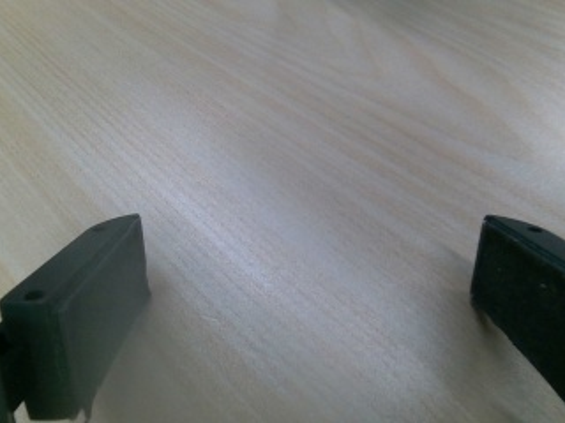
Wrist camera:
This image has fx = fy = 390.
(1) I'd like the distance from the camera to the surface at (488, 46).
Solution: About 14.7 centimetres.
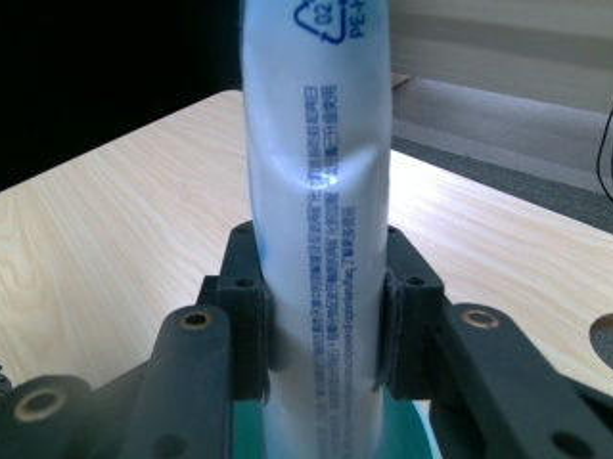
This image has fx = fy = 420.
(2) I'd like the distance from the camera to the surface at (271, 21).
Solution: About 6.3 centimetres.
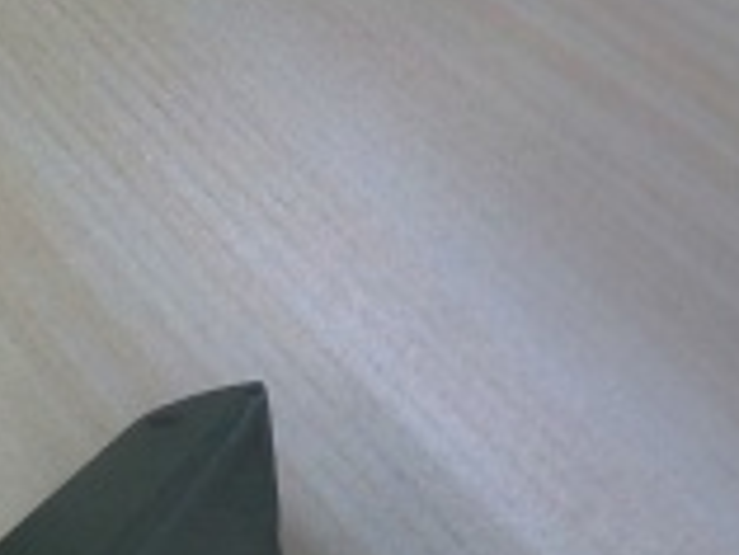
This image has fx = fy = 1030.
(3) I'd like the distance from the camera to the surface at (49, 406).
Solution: About 12.2 centimetres.
